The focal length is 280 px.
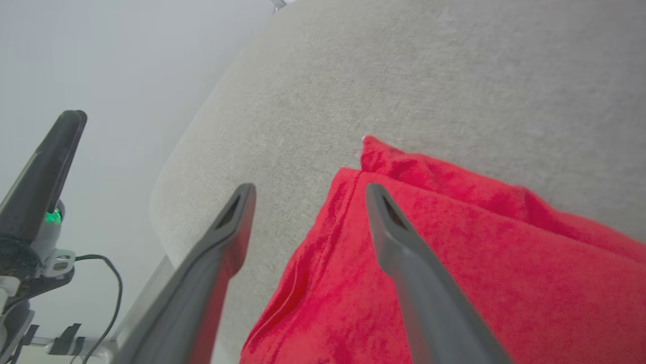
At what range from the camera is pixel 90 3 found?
1.894ft

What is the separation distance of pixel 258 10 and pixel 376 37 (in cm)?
70.9

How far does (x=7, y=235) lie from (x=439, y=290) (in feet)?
0.75

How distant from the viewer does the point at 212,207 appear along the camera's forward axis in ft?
1.09

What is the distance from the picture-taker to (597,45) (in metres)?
0.17

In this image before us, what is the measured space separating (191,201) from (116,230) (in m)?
0.58

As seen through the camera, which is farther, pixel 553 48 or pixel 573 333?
pixel 553 48

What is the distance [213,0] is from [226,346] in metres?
0.86

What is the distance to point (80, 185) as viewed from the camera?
67.3cm

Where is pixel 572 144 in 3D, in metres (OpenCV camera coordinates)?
(0.134, -0.020, 0.153)

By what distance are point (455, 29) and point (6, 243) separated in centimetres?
35.7

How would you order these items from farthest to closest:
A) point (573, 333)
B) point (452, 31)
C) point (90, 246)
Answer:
point (90, 246)
point (452, 31)
point (573, 333)

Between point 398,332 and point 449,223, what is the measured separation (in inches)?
2.27

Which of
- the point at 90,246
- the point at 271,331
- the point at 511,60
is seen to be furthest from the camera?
the point at 90,246

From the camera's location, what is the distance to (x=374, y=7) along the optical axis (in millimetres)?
337

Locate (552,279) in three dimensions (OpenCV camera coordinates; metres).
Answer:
(0.096, 0.041, 0.119)

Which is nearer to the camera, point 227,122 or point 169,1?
point 227,122

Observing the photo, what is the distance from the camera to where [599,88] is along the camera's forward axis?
15.7cm

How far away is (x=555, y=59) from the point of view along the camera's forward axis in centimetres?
17.9

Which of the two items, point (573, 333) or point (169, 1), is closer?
point (573, 333)

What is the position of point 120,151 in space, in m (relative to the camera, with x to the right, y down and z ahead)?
(-0.544, -0.082, 0.709)

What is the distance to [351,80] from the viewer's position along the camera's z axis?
0.28 m

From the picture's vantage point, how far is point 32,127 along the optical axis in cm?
57.7
